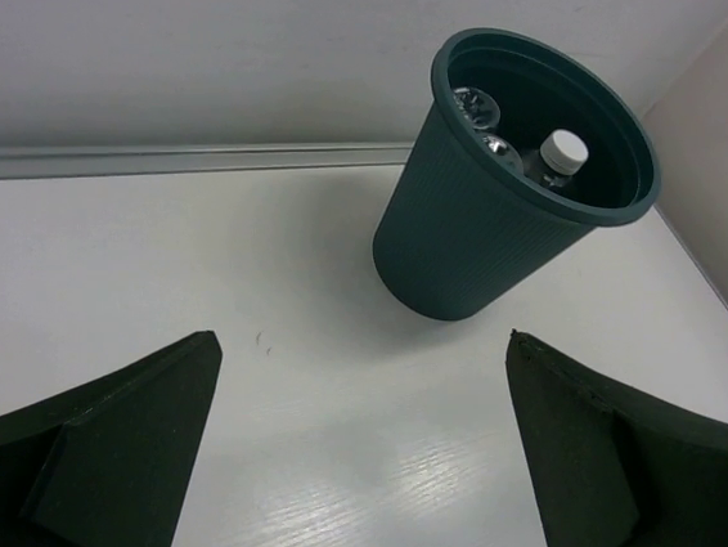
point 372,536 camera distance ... 43.5 centimeters
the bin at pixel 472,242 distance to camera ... 46.0 centimeters
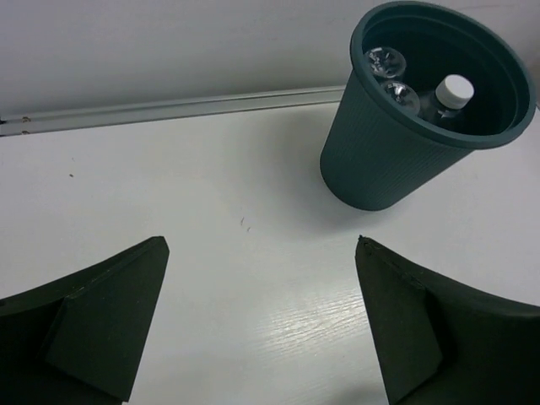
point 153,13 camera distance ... 49.6 centimeters
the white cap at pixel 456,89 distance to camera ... 39.8 centimeters
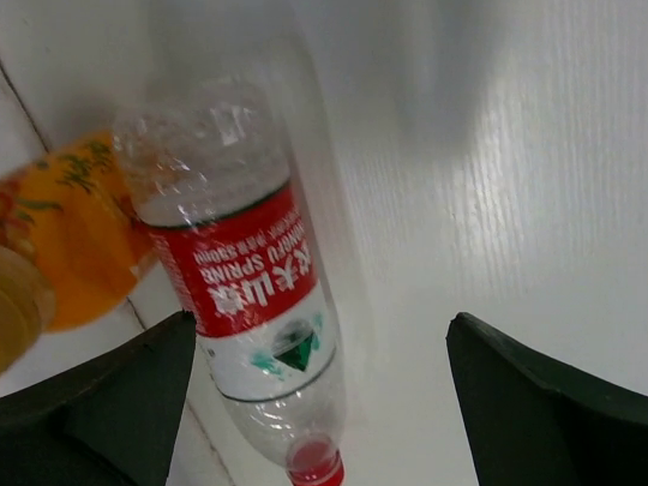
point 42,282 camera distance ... 15.5 centimeters
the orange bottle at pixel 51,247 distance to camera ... 15.9 centimeters
